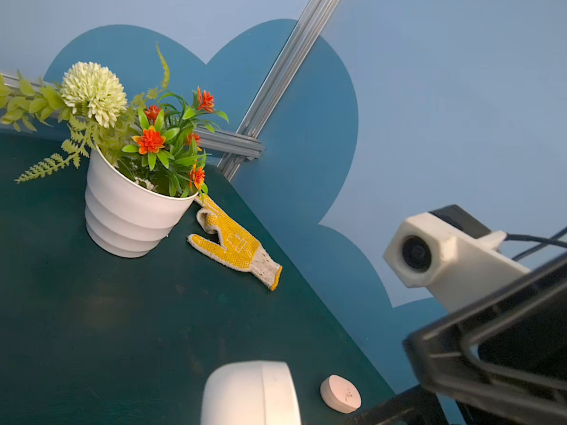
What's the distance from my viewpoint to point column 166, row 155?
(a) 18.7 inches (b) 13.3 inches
b
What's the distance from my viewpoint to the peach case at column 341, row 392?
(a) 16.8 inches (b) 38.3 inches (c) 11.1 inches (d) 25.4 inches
a
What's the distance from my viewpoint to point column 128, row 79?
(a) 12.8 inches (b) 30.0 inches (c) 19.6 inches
c
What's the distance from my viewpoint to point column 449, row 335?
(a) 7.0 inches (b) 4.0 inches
b
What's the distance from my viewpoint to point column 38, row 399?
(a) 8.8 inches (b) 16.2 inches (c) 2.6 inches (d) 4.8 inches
a
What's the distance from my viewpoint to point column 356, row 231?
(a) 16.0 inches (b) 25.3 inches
b
